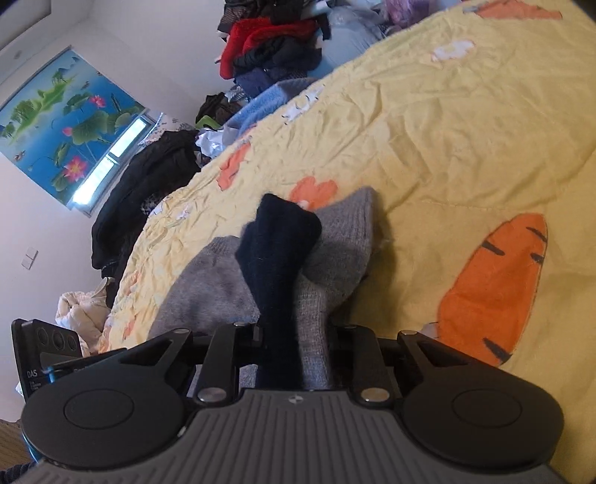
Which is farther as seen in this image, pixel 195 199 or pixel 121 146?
pixel 121 146

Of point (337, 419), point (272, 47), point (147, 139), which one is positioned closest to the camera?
point (337, 419)

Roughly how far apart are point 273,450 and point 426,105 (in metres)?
0.27

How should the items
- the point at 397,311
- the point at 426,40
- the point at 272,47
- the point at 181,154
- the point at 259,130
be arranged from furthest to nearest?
the point at 272,47 > the point at 181,154 > the point at 259,130 > the point at 426,40 > the point at 397,311

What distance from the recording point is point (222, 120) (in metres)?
2.27

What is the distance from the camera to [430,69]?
9.32 inches

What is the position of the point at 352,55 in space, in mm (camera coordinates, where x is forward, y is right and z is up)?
(1268, 329, 1098)

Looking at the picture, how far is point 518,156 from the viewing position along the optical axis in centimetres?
12.1

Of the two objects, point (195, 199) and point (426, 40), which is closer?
point (426, 40)

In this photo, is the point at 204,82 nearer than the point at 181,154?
No

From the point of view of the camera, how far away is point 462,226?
0.13m

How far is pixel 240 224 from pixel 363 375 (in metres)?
0.31

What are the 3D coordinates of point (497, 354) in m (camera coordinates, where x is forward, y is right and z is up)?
(0.087, 0.086, -0.045)

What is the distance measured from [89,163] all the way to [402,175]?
2.53 meters

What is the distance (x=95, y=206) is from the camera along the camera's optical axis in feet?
6.11

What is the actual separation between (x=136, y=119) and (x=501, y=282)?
9.444 ft

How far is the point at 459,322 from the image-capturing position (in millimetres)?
108

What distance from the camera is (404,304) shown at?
0.14 meters

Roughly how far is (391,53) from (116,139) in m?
2.52

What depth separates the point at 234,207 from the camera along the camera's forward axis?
1.334 feet

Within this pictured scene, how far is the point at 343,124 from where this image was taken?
0.999ft

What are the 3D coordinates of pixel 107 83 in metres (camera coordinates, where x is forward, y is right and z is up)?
(1.872, -1.819, 1.604)

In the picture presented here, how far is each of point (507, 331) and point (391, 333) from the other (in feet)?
0.20
